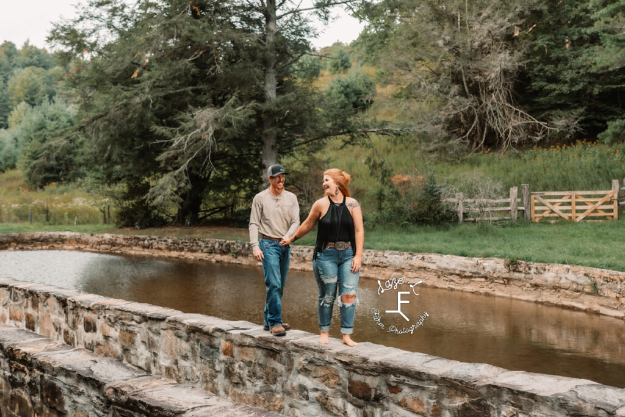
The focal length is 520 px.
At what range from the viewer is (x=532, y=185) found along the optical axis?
73.0 feet

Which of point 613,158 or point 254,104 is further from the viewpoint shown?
point 613,158

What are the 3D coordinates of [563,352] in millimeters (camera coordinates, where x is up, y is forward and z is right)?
(-2213, 8023, 3850)

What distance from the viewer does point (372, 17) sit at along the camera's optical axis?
65.3ft

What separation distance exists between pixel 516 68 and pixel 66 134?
22788 millimetres

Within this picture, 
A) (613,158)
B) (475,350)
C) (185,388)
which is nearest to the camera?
(185,388)

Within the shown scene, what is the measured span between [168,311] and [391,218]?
14477 mm

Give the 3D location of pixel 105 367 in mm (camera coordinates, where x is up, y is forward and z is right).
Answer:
(-1182, 3891, -1544)

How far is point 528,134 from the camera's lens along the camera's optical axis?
2827 cm

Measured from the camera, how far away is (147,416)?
3232mm

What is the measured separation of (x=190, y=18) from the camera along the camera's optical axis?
1784 centimetres

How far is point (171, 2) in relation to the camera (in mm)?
18984

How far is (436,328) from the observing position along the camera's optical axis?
30.7 feet

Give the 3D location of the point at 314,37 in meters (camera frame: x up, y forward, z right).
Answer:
(6.81, 20.80, 0.09)

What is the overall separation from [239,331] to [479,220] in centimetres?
1502

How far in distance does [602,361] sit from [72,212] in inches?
1162

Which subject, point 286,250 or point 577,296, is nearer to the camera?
point 286,250

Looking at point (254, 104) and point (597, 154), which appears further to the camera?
point (597, 154)

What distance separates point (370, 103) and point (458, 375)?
3912 cm

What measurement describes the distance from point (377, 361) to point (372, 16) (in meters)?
18.0

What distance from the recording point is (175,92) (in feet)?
66.1

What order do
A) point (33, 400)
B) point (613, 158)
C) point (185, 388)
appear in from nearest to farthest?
point (185, 388)
point (33, 400)
point (613, 158)

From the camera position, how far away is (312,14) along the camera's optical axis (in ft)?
66.6
